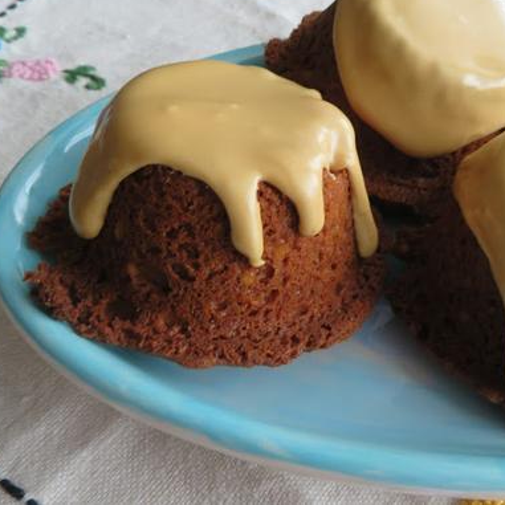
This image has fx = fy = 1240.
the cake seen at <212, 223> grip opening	86 millimeters
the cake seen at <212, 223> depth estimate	309 millimeters
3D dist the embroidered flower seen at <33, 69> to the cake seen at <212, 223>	181 millimeters
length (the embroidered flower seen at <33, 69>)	20 millimeters
